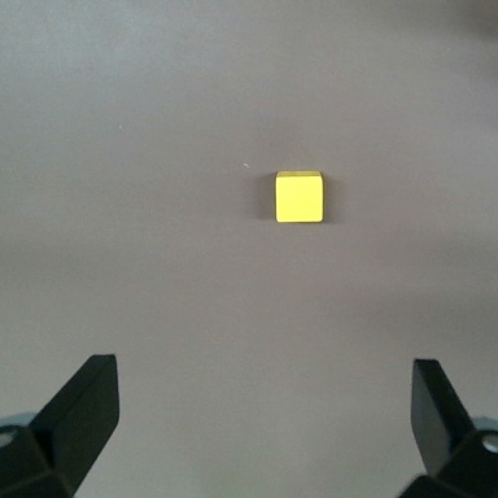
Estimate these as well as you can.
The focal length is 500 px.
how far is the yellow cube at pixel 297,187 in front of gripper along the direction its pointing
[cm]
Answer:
37.7 cm
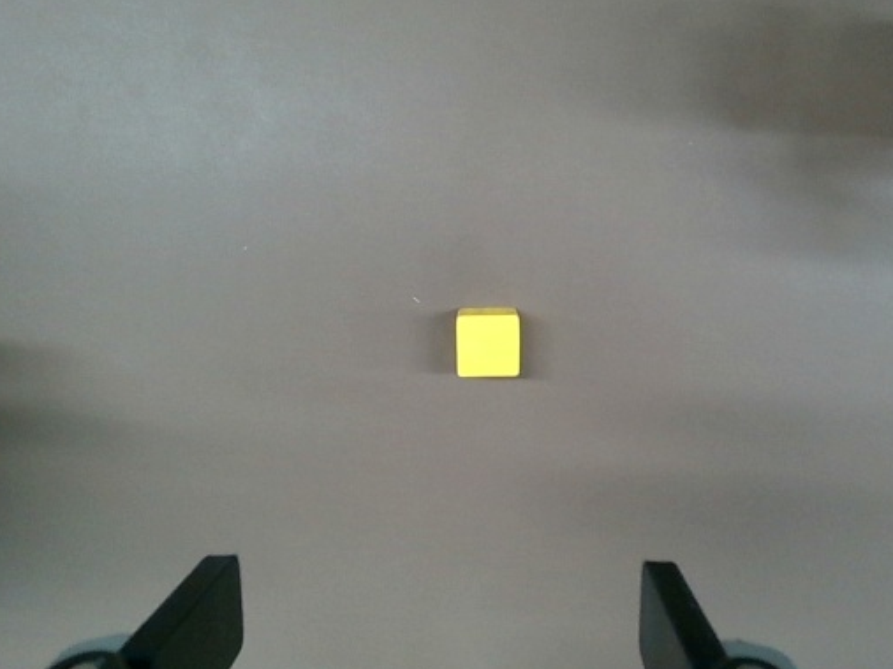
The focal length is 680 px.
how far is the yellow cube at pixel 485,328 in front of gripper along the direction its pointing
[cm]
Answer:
37.8 cm
